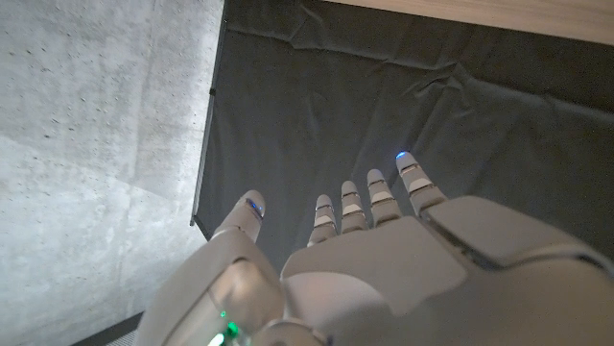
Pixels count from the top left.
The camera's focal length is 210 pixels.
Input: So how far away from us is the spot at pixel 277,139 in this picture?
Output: About 63.2cm from the camera.
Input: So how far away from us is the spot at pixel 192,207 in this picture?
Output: About 107.9cm from the camera.
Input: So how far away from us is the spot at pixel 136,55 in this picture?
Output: About 69.7cm from the camera.
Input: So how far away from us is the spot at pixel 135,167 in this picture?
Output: About 83.7cm from the camera.
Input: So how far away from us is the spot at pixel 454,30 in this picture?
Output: About 35.1cm from the camera.
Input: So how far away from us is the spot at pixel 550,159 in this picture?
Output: About 29.2cm from the camera.
